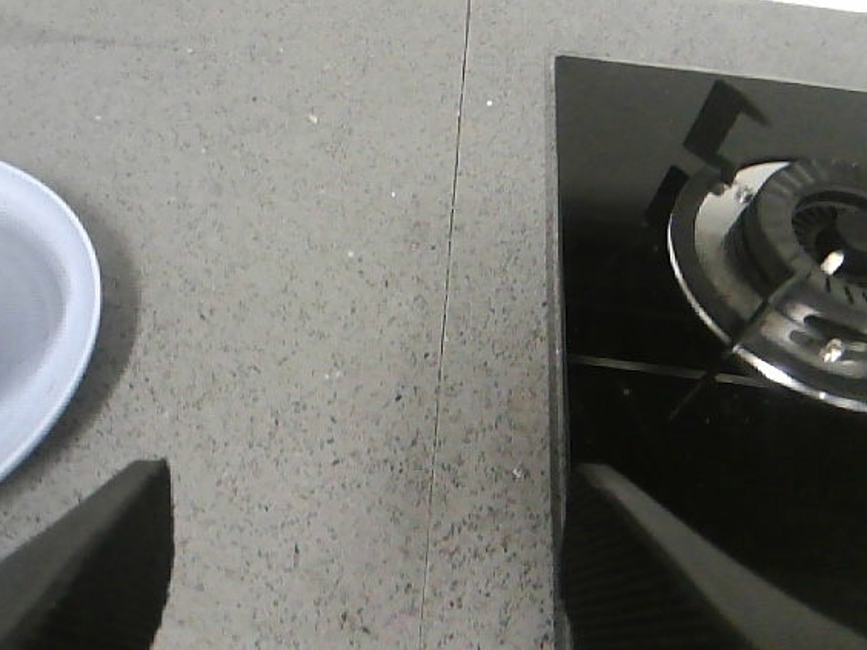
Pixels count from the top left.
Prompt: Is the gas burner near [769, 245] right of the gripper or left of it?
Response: It's right for the gas burner near [769, 245].

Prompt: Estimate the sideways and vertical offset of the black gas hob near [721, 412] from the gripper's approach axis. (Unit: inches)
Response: You'd move 6.6 inches to the right and 3.9 inches down.

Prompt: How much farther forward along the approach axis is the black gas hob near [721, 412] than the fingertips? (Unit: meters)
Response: That'd be 0.224 meters.

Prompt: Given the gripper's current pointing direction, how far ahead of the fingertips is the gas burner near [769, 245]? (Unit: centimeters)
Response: 27.2 centimeters forward.

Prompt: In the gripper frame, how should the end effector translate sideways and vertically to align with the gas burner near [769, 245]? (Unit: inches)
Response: To center the gas burner near [769, 245] on the tool axis, the gripper moves 7.9 inches to the right and 1.2 inches down.

